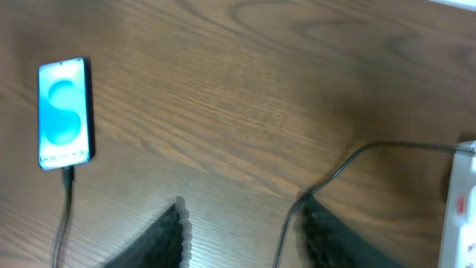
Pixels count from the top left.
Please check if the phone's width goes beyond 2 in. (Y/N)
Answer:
Y
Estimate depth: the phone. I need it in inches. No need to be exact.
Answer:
14
